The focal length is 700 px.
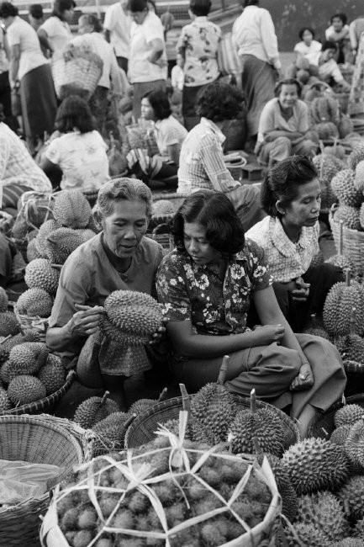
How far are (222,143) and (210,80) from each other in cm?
378

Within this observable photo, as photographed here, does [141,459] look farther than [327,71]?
No

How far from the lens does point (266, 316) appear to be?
3.20 metres

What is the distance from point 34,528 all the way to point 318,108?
6679 millimetres

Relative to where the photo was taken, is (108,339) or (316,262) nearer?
(108,339)

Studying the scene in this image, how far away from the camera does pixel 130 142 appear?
7.31 meters

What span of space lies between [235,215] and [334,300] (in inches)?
36.1

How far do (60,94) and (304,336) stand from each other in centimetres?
521

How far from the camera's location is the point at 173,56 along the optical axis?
1109 cm

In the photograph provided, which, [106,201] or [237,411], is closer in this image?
[237,411]

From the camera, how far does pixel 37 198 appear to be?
15.2 feet

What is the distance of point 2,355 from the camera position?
344cm

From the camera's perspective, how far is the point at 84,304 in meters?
3.19

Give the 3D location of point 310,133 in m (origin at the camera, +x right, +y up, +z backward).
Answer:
(1.33, 1.45, -7.27)

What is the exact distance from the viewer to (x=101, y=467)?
72.9 inches

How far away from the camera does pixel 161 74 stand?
339 inches

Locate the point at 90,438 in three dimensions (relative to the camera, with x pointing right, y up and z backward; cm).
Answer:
(-34, -61, -258)

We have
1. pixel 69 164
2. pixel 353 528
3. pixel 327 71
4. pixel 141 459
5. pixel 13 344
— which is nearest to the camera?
pixel 141 459

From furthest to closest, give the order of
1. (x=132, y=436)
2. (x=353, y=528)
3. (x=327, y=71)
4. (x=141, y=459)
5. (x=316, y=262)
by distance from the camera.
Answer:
1. (x=327, y=71)
2. (x=316, y=262)
3. (x=132, y=436)
4. (x=353, y=528)
5. (x=141, y=459)

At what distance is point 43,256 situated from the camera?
13.7 ft

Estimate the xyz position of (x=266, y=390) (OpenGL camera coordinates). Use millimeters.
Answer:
(364, -507, -3033)

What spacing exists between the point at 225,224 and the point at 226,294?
38 cm

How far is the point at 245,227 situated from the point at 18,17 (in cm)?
495
